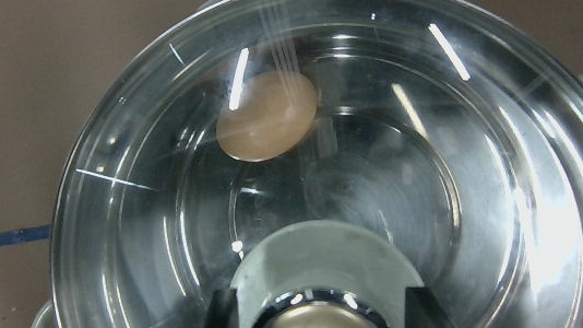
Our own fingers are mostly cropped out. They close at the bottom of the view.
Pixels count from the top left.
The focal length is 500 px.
left/right + up/down from the tool axis to the light-brown egg at (262, 126)
Report lengths in centimeters.

left 2.3 centimeters, up 5.2 centimeters

If the jaws kept going straight ahead, would they pass within 4.3 centimeters of the lid at (524, 191)?

no

Determine the axial distance between the fingertips and the light-brown egg at (262, 126). Report lengths in centimeters.

approximately 11.1 centimeters

